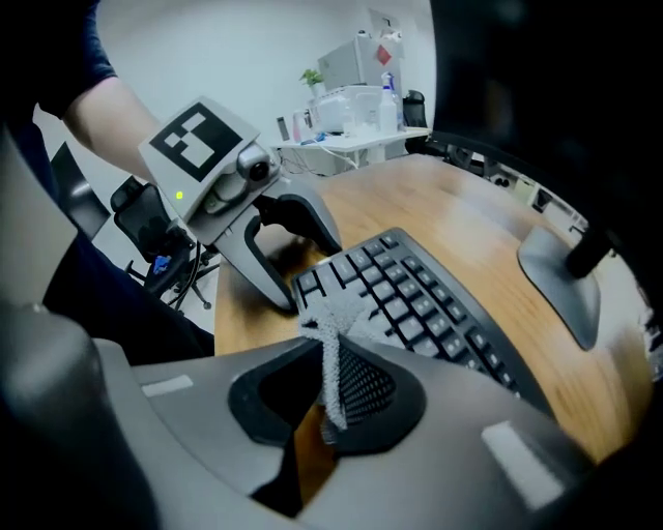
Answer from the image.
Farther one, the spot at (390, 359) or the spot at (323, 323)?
The spot at (323, 323)
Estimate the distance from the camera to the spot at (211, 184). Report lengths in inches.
3.6 inches
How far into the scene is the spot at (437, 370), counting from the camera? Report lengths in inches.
1.9 inches
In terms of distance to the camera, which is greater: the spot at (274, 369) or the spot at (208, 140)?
The spot at (208, 140)
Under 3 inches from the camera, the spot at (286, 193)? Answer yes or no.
No
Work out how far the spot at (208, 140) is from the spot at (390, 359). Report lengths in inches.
7.2 inches
